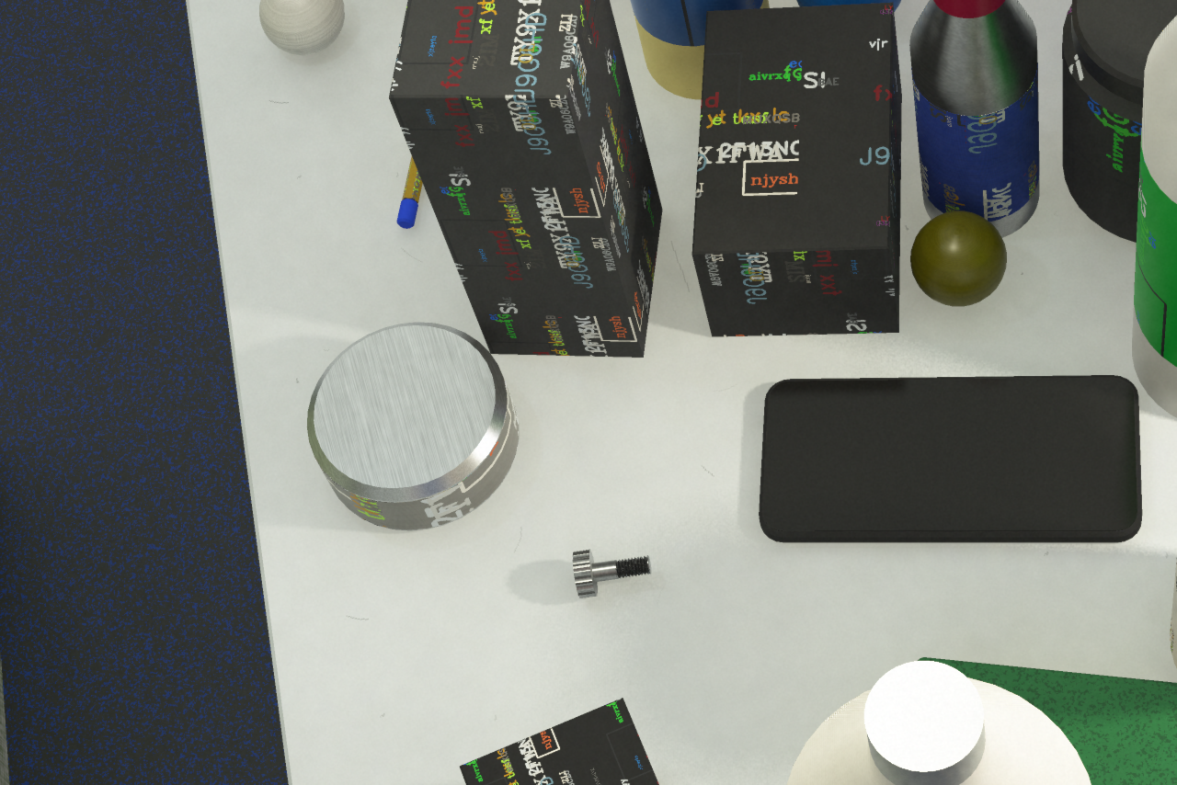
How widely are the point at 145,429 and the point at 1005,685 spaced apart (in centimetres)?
107.9

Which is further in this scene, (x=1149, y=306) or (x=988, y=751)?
(x=1149, y=306)

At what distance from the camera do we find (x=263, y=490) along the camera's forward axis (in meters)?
1.053

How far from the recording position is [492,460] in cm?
101.3

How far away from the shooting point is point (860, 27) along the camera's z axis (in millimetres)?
1037

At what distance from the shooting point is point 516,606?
3.301 feet

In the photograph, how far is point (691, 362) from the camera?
1.049 meters

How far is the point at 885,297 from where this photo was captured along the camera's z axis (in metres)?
1.014

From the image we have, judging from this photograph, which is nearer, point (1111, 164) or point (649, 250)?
point (1111, 164)

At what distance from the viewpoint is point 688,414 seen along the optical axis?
3.401 ft

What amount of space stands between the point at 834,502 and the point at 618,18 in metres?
0.278

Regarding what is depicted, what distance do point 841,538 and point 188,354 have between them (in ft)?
3.291

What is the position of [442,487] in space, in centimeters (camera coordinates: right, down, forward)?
(-5.9, 3.9, 100.2)

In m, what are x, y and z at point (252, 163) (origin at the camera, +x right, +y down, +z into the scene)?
(-0.155, -0.106, 1.140)

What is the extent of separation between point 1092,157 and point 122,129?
1.181 meters

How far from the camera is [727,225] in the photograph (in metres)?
0.999

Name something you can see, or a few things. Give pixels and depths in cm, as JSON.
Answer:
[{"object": "can", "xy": [413, 426], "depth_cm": 101.5}, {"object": "bolt", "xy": [603, 571], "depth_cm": 99.3}]

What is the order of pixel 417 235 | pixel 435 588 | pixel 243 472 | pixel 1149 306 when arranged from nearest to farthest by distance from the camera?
pixel 1149 306 → pixel 435 588 → pixel 417 235 → pixel 243 472
